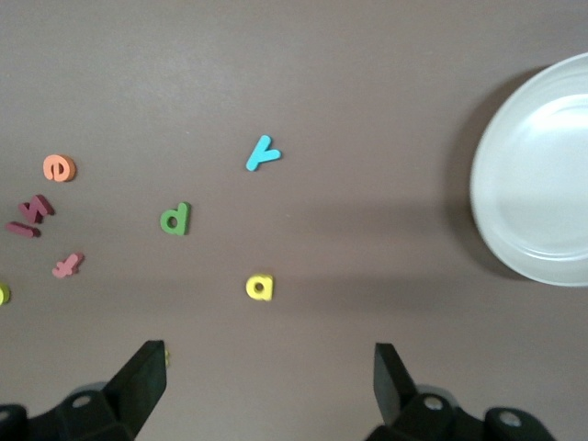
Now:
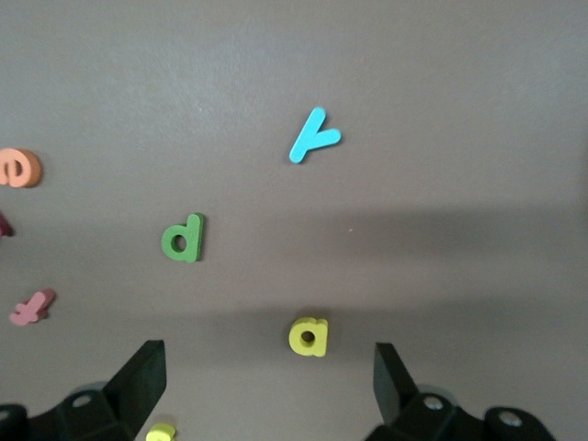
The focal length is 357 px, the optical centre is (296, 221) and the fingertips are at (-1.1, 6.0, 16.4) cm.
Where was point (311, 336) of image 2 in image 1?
[261, 286]
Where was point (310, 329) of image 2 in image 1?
[260, 281]
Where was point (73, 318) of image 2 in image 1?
[97, 273]
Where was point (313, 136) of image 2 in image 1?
[262, 153]
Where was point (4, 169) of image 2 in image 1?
[50, 169]
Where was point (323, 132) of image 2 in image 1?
[269, 151]
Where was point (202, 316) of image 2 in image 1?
[188, 273]
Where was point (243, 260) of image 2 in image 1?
[216, 234]
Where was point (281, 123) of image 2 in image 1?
[240, 144]
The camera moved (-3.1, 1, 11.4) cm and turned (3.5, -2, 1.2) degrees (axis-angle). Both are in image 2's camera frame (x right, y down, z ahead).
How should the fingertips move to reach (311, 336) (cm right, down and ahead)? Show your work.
Match in image 1: (261, 286)
Lens distortion: small
With the camera's turn undone = (261, 286) rotated by (-3.5, 2, -1.2) degrees = (275, 309)
Parallax in x = 275 - 311 = -36 px
Pixels from centre = 275 - 296 = -21 px
Depth = (focal length * move right - pixels from centre * move ahead) / parallax = (357 * (-3.1) - (-21) * 11.4) / (-36) = (-1106.7 - (-239.4)) / (-36) = -867.3 / (-36) = 24.1 cm
Right of the camera = (x - centre x) * depth / focal length = (311 - 296) * 24.1 / 357 = 1.0 cm
Down from the camera = (y - centre y) * depth / focal length = (336 - 221) * 24.1 / 357 = 7.8 cm
From the fingertips = (right, down, depth) - fingertips = (1.0, 7.8, 24.1) - (-1.1, 6.0, 16.4) = (2.1, 1.8, 7.7) cm
Between the fingers? no
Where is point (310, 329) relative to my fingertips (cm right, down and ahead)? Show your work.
Match in image 1: (260, 281)
Lens distortion: small
With the camera's turn undone = (260, 281) rotated by (-3.5, 2, -1.2) degrees = (274, 304)
Parallax in x = 274 - 310 = -36 px
Pixels from centre = 274 - 296 = -22 px
Depth = (focal length * move right - pixels from centre * move ahead) / parallax = (357 * (-3.1) - (-22) * 11.4) / (-36) = (-1106.7 - (-250.8)) / (-36) = -855.9 / (-36) = 23.8 cm
Right of the camera = (x - centre x) * depth / focal length = (310 - 296) * 23.8 / 357 = 0.9 cm
Down from the camera = (y - centre y) * depth / focal length = (329 - 221) * 23.8 / 357 = 7.2 cm
From the fingertips = (right, down, depth) - fingertips = (0.9, 7.2, 23.8) - (-1.1, 6.0, 16.4) = (2.0, 1.2, 7.4) cm
Between the fingers? no
